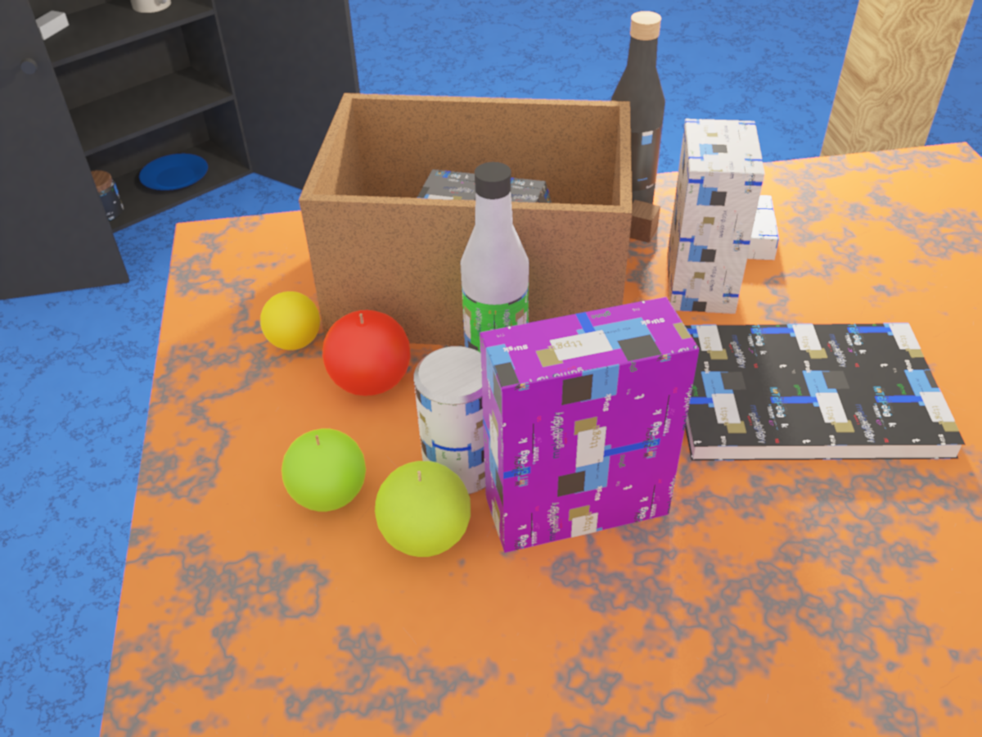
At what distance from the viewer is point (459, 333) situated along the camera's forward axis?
0.95 meters

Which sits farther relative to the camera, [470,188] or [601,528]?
[470,188]

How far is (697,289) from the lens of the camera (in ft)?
3.18

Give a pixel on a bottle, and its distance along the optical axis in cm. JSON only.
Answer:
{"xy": [643, 104], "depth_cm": 101.2}

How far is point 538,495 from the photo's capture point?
2.407 feet

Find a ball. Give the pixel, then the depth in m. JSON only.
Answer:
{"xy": [290, 320], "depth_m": 0.919}

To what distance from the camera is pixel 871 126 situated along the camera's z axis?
6.846 ft

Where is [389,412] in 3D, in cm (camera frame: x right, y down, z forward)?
(-9.7, 4.2, 89.4)

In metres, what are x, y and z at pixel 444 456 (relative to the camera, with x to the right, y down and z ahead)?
(-0.038, 0.073, 0.783)

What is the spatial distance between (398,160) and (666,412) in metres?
0.48

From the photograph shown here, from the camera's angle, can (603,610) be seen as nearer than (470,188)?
Yes

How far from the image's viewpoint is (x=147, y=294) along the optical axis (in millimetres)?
2018

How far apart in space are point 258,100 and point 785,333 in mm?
1606

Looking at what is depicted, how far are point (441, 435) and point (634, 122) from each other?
0.46 metres

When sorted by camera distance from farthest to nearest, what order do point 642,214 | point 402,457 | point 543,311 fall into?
point 642,214 → point 543,311 → point 402,457

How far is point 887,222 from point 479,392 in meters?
0.62

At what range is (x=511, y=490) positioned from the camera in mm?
721

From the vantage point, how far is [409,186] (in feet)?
3.47

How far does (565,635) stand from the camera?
2.366ft
